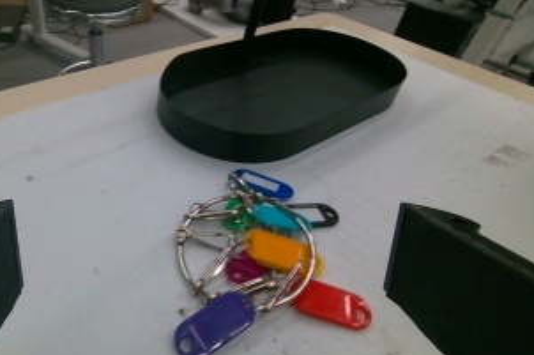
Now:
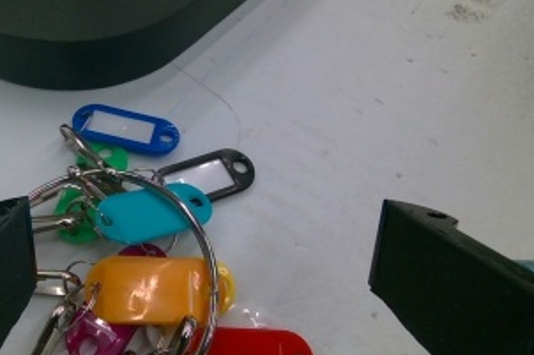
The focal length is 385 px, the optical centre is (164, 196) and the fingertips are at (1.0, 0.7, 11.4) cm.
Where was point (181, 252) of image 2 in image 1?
[295, 238]
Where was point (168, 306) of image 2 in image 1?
[287, 259]
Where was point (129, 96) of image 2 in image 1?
[264, 170]
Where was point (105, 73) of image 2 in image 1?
[252, 154]
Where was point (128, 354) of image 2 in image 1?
[262, 278]
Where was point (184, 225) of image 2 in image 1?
[297, 227]
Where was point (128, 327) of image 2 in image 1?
[262, 268]
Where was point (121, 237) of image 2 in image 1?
[263, 221]
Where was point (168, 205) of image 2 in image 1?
[288, 216]
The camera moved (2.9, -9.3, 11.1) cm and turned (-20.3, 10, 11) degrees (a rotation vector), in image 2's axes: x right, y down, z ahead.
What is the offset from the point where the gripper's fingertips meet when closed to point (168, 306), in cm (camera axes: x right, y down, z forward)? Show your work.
In image 1: (287, 259)
Lens distortion: small
Without the rotation = (287, 259) rotated by (20.3, -10, -11) degrees = (214, 104)
Parallax in y = 104 - 306 = -202 px
Pixels from centre = 104 - 196 = -92 px
Depth = (focal length · move down - pixels from centre · move ahead) / parallax = (385 · (-9.3) - (-92) · 11.1) / (-202) = (-3580.5 - (-1021.2)) / (-202) = -2559.3 / (-202) = 12.7 cm
Right of the camera = (x - centre x) · depth / focal length = (168 - 164) · 12.7 / 385 = 0.1 cm
Down from the camera = (y - centre y) · depth / focal length = (306 - 196) · 12.7 / 385 = 3.6 cm
Offset = (right, down, depth) - fingertips = (0.1, 3.6, 12.7) - (1.0, 0.7, 11.4) = (-0.9, 2.9, 1.3) cm
If I closed now, would that point be between the fingertips? no
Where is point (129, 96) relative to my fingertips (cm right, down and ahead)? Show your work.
In image 1: (264, 170)
Lens distortion: small
Without the rotation = (264, 170) rotated by (20.3, -10, -11) degrees = (180, 13)
Parallax in y = 13 - 96 = -83 px
Pixels from centre = 13 - 196 = -183 px
Depth = (focal length · move down - pixels from centre · move ahead) / parallax = (385 · (-9.3) - (-183) · 11.1) / (-83) = (-3580.5 - (-2031.3)) / (-83) = -1549.2 / (-83) = 18.7 cm
Right of the camera = (x - centre x) · depth / focal length = (129 - 164) · 18.7 / 385 = -1.7 cm
Down from the camera = (y - centre y) · depth / focal length = (96 - 196) · 18.7 / 385 = -4.9 cm
Offset = (right, down, depth) - fingertips = (-1.7, -4.9, 18.7) - (1.0, 0.7, 11.4) = (-2.7, -5.6, 7.3) cm
If I closed now, would that point be between the fingertips? no
